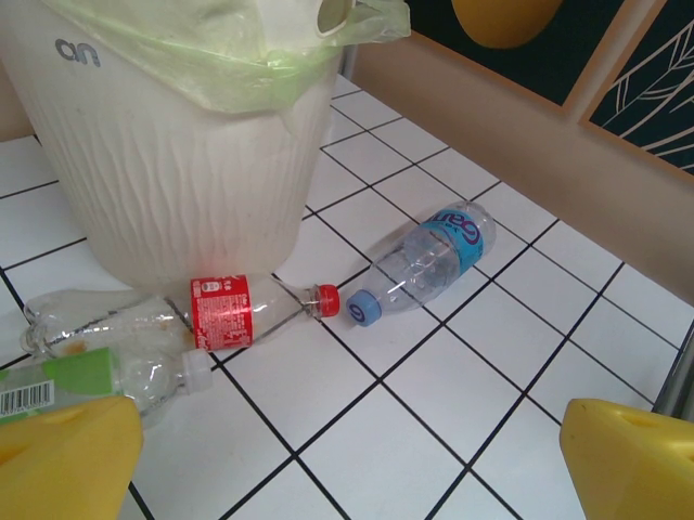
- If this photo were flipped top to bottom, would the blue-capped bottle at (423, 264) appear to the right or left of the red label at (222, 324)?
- right
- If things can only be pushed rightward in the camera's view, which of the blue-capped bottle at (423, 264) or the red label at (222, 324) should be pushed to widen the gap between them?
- the blue-capped bottle
